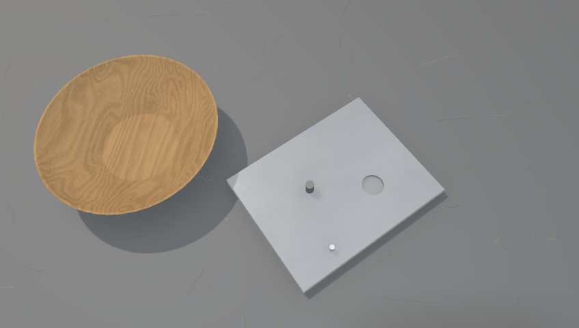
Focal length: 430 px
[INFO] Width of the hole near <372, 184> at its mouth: 2.0 centimetres
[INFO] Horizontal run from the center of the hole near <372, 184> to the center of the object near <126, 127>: 22.2 centimetres
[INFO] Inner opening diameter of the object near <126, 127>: 15.8 centimetres
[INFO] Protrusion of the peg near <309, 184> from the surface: 1.2 centimetres
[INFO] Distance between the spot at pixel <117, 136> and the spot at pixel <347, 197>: 22.9 centimetres
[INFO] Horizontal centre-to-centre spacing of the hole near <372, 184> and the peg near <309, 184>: 5.7 centimetres
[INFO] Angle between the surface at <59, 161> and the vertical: 50°
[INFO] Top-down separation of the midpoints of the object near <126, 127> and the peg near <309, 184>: 16.8 centimetres
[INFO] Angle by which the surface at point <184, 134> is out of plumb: 55°
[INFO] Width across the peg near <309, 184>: 0.8 centimetres
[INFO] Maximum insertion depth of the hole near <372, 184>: 0.4 centimetres
